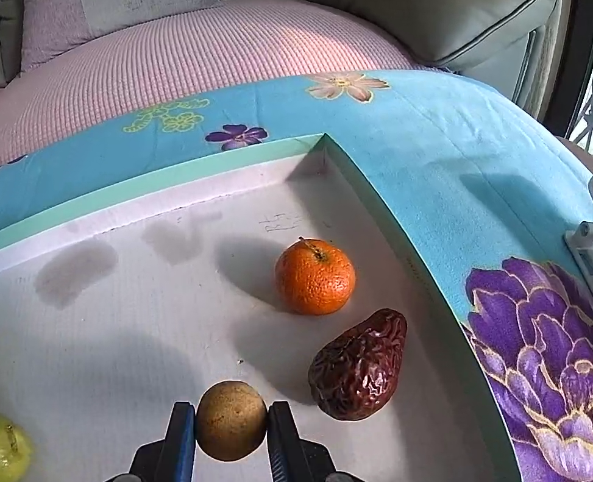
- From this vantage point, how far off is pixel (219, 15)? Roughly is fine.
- 55 centimeters.
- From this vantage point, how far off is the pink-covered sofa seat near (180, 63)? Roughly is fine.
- 42 centimeters.
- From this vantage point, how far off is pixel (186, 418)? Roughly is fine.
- 10 centimeters.
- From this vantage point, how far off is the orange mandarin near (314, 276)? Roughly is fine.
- 16 centimeters.
